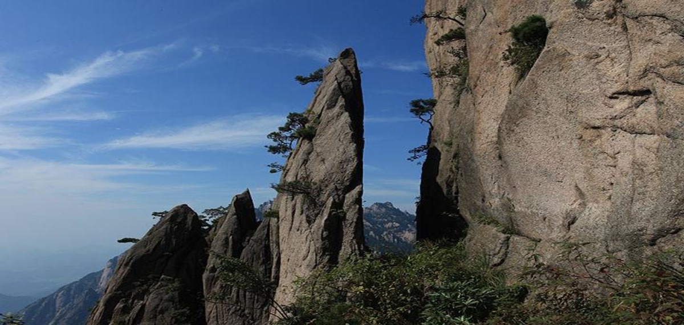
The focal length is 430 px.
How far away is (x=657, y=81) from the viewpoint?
1035 centimetres

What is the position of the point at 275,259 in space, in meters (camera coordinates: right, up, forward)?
(-4.37, -6.36, 28.25)

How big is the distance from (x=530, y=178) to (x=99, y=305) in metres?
31.4

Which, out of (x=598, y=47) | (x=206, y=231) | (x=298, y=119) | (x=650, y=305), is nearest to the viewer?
(x=650, y=305)

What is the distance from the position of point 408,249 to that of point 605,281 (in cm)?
1172

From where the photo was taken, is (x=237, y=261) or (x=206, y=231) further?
(x=206, y=231)

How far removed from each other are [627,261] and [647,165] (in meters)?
2.33

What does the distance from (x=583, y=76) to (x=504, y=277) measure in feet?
21.4

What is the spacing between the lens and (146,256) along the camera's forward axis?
32781 mm

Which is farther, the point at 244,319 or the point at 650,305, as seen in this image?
the point at 244,319

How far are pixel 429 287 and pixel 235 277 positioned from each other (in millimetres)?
8912

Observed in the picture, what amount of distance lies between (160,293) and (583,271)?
1126 inches

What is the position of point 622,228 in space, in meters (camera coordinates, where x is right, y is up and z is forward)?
(6.85, -1.62, 10.48)

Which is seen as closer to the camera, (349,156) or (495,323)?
(495,323)

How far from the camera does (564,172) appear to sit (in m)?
12.9

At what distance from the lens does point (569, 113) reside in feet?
41.9

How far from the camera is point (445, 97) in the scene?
30016 millimetres

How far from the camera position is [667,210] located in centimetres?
947

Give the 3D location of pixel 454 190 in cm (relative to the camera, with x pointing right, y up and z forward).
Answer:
(633, -155, 2412)

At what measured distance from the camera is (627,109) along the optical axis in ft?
36.3

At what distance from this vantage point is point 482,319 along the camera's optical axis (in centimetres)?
1140

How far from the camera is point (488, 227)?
16531 millimetres

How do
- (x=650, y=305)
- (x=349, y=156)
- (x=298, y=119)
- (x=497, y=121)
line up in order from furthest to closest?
(x=298, y=119) → (x=349, y=156) → (x=497, y=121) → (x=650, y=305)
